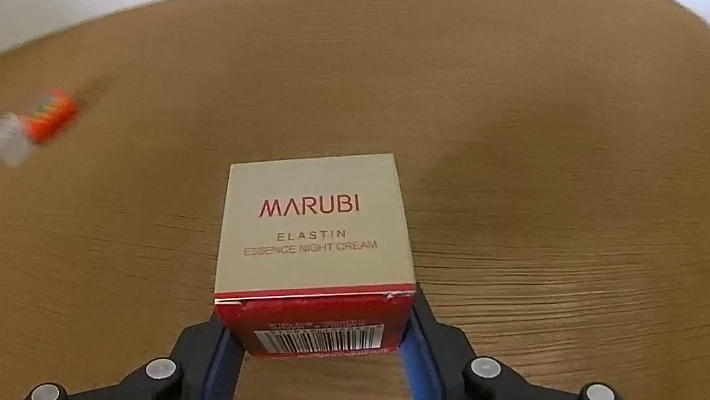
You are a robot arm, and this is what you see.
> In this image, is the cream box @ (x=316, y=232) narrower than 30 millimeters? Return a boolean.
False
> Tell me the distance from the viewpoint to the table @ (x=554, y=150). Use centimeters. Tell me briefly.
The table @ (x=554, y=150) has a depth from the camera of 17.0 centimeters.
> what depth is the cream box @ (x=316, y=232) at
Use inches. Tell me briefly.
The z-distance from the camera to the cream box @ (x=316, y=232) is 3.8 inches.
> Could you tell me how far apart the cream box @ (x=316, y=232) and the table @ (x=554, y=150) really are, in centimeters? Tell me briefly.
A straight line from the cream box @ (x=316, y=232) to the table @ (x=554, y=150) would be 13.6 centimeters long.
